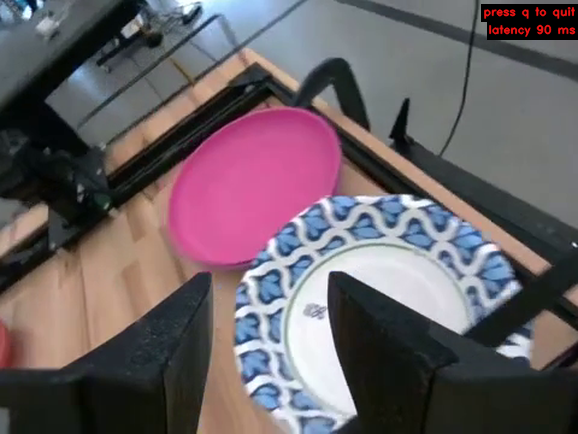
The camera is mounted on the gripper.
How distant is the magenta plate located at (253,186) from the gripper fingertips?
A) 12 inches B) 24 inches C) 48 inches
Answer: A)
